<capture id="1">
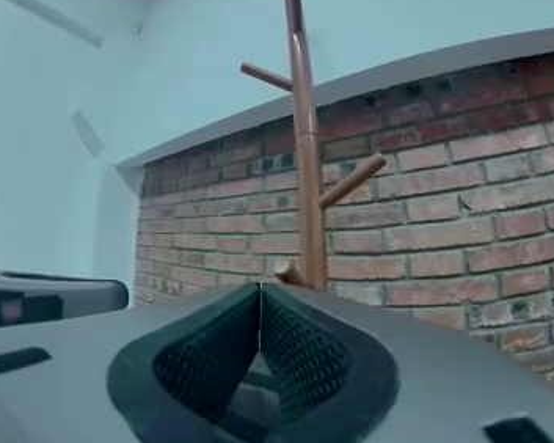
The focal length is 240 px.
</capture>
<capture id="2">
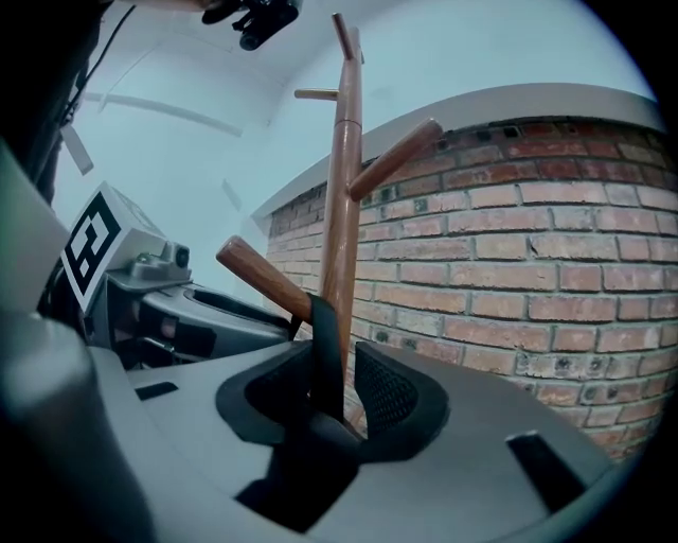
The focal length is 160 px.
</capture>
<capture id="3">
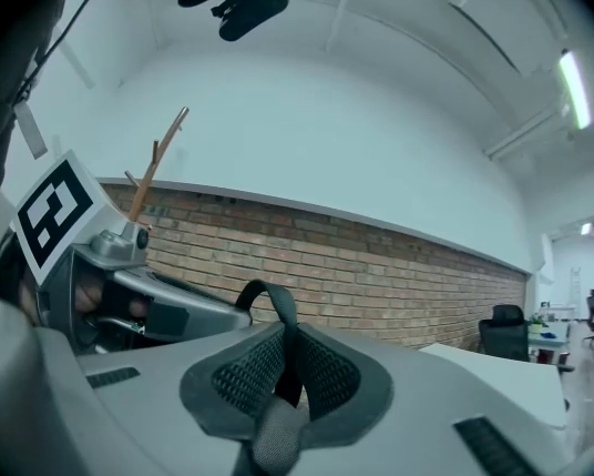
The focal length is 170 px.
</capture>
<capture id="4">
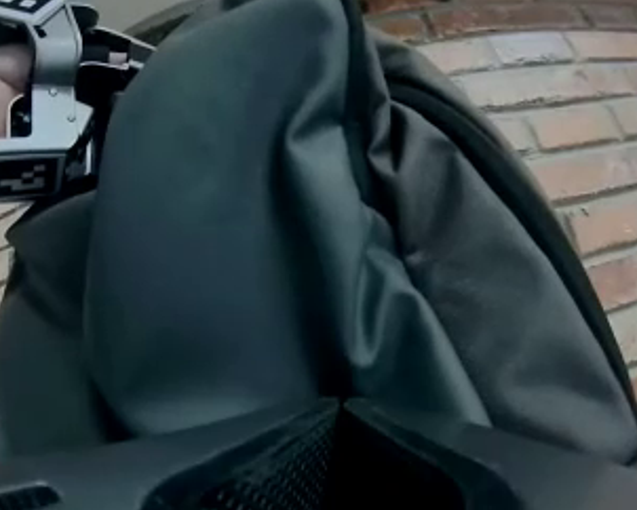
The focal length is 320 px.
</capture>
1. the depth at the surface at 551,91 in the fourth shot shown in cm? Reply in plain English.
The surface at 551,91 in the fourth shot shown lies at roughly 28.6 cm from the camera.
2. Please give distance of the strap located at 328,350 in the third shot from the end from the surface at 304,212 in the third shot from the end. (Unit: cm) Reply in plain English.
The strap located at 328,350 in the third shot from the end and the surface at 304,212 in the third shot from the end sit about 74.9 cm from each other.
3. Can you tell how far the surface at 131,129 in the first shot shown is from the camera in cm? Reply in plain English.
The surface at 131,129 in the first shot shown has a depth from the camera of 88.4 cm.
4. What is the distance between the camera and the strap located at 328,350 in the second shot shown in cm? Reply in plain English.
The strap located at 328,350 in the second shot shown appears at a camera distance of 9.5 cm.
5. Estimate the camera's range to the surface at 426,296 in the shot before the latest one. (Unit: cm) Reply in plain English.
The picture puts the surface at 426,296 in the shot before the latest one at a depth of 89.2 cm.
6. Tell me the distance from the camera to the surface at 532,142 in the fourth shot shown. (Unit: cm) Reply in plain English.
From where the picture was taken, the surface at 532,142 in the fourth shot shown is about 28.1 cm away.
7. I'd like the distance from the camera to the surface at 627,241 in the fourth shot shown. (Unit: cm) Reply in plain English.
The z-distance from the camera to the surface at 627,241 in the fourth shot shown is 24.3 cm.
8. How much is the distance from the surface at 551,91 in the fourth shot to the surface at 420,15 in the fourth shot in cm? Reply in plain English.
Between the surface at 551,91 in the fourth shot and the surface at 420,15 in the fourth shot, the distance is 18.7 cm.
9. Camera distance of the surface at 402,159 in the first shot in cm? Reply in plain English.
In camera coordinates, the surface at 402,159 in the first shot has a depth of 50.5 cm.
